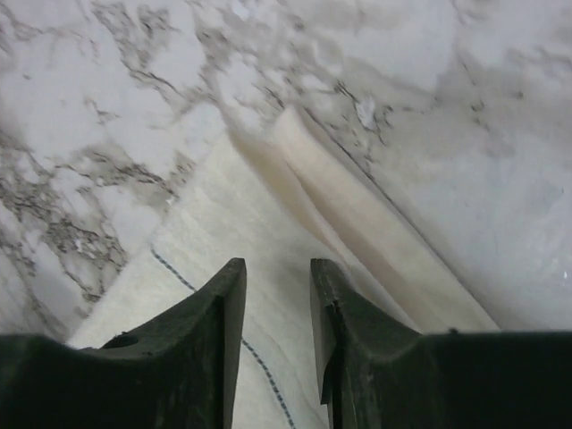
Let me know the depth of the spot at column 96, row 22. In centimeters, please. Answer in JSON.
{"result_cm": 24.2}
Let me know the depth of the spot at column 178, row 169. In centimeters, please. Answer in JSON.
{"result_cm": 21.7}
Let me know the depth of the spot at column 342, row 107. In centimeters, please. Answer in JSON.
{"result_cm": 17.2}
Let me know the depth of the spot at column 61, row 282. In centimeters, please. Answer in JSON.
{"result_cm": 27.0}
